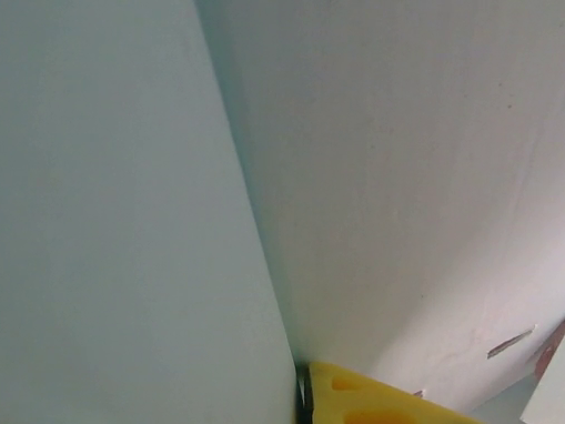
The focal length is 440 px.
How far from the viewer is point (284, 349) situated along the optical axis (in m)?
0.08

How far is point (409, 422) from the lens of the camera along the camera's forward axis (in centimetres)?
6.7

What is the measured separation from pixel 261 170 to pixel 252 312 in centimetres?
2.3

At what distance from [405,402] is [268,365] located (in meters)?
0.02

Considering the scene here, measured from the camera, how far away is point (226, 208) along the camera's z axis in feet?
0.20

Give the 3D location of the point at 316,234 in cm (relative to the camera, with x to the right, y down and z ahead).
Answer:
(0.6, 0.4, 7.4)

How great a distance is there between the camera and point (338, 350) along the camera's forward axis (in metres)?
0.10

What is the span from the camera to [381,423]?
0.07 m

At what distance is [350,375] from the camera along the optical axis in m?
0.08

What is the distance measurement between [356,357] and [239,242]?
2.18 inches

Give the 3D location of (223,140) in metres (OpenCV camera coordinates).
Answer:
(-0.008, -0.009, 0.058)

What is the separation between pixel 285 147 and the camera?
6.2 centimetres

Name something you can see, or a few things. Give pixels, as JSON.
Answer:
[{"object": "paper box", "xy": [439, 122]}]

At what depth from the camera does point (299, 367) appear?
0.300 feet
